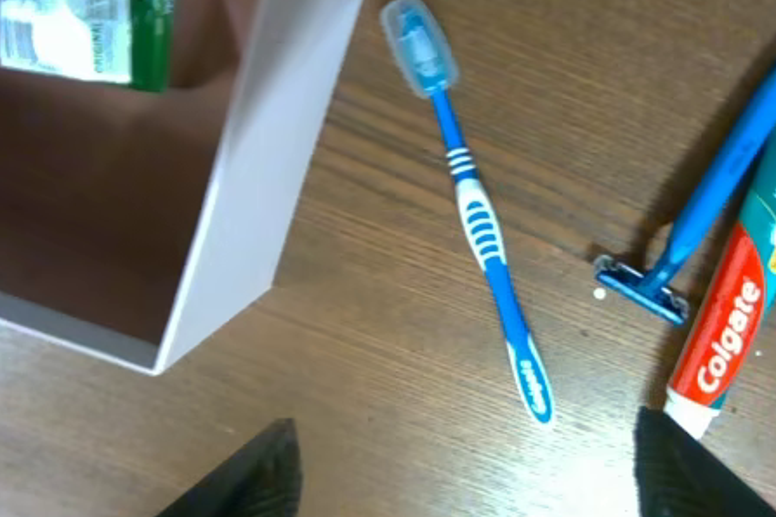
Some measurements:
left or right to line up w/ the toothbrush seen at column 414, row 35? Left.
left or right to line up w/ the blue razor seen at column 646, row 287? Right.
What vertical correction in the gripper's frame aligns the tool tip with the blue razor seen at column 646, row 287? Down: 4.0 cm.
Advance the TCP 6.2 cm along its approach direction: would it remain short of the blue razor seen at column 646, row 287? Yep.
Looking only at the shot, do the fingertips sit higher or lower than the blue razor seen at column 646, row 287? Lower.
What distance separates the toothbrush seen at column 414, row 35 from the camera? 20.6 cm.
